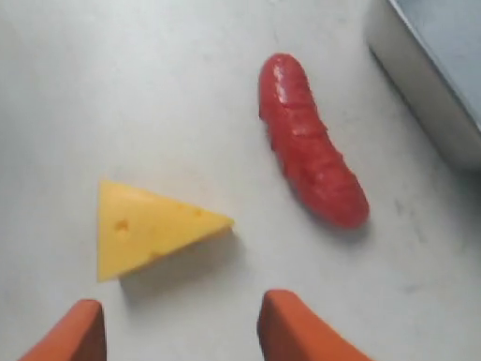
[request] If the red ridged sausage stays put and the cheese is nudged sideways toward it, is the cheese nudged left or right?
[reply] right
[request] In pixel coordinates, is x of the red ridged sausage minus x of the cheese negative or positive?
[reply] positive
